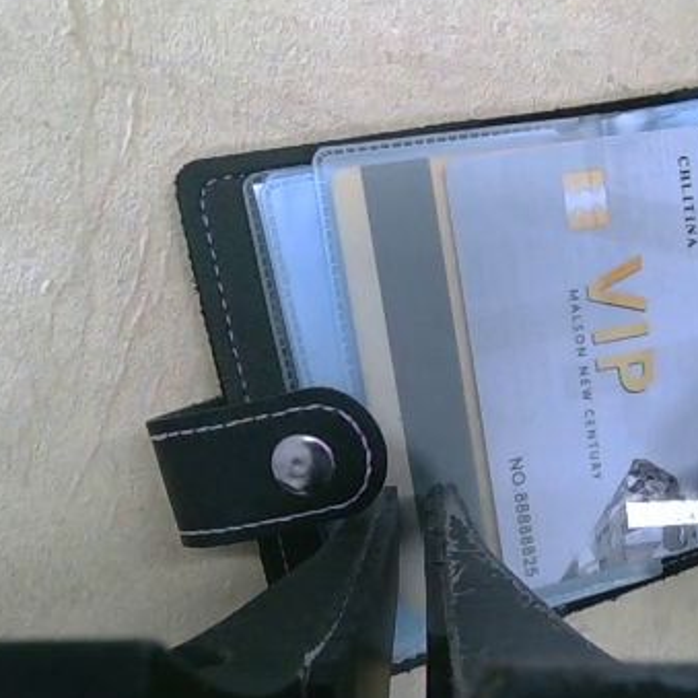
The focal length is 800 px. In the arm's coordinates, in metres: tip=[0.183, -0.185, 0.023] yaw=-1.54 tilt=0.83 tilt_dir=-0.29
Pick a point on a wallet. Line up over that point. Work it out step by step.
Wallet: pixel (344, 254)
Where the gripper would land: (395, 491)
Offset right in the picture ≈ -0.013 m
Offset up in the picture ≈ 0.045 m
Picture right, in the arm's axes = (cos(yaw), sin(yaw)) = (cos(-1.54), sin(-1.54)) = (0.031, -1.000)
Picture up, in the arm's axes = (-sin(yaw), cos(yaw)) = (1.000, 0.031)
Move = offset right × picture right + offset up × picture up = -0.013 × (0.031, -1.000) + 0.045 × (1.000, 0.031) = (0.045, 0.014) m
New position = tip + move = (0.183, -0.185) + (0.045, 0.014) = (0.228, -0.171) m
Distance to move = √(0.045² + 0.014²) = 0.047 m
Lined up before the move (within 0.02 m)? 0.047 ≥ 0.02, so no
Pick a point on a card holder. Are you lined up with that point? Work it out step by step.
Card holder: pixel (211, 186)
Where the gripper would land: (395, 491)
Offset right in the picture ≈ -0.035 m
Offset up in the picture ≈ 0.056 m
Picture right, in the arm's axes = (cos(yaw), sin(yaw)) = (cos(-1.54), sin(-1.54)) = (0.031, -1.000)
Picture up, in the arm's axes = (-sin(yaw), cos(yaw)) = (1.000, 0.031)
Move = offset right × picture right + offset up × picture up = -0.035 × (0.031, -1.000) + 0.056 × (1.000, 0.031) = (0.055, 0.037) m
New position = tip + move = (0.183, -0.185) + (0.055, 0.037) = (0.238, -0.148) m
Distance to move = √(0.055² + 0.037²) = 0.066 m
Lined up (within 0.02 m)? 0.066 ≥ 0.02, so no
